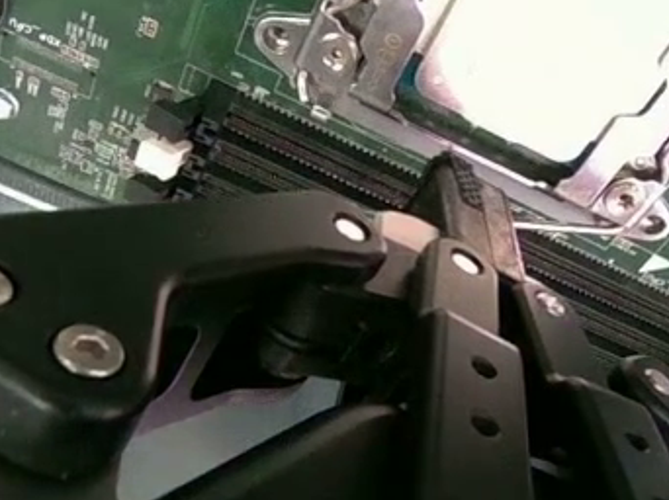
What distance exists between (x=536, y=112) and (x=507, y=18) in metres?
0.021

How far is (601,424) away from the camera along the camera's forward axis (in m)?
0.093

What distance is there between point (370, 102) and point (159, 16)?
1.90 inches

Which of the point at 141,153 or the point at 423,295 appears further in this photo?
the point at 141,153

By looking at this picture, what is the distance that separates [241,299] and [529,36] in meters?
0.081

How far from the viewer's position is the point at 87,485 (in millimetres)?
76

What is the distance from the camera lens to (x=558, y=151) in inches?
6.33

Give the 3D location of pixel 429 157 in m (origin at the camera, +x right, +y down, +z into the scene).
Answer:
(0.022, -0.021, 0.174)

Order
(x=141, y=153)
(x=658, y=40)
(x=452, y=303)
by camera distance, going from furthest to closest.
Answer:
(x=141, y=153)
(x=658, y=40)
(x=452, y=303)

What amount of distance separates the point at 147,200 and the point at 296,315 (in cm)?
7.6

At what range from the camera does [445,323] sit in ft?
0.321

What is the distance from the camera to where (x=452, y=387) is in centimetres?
8.7

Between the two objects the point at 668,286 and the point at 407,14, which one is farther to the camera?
the point at 668,286

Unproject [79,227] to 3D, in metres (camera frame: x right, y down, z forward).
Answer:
(-0.029, -0.003, 0.091)

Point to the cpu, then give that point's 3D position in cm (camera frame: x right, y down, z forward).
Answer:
(560, 14), at (4.2, -4.4, 14.3)

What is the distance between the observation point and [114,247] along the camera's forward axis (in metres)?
0.090

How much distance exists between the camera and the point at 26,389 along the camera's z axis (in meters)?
0.070

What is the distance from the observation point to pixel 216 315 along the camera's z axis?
0.329ft
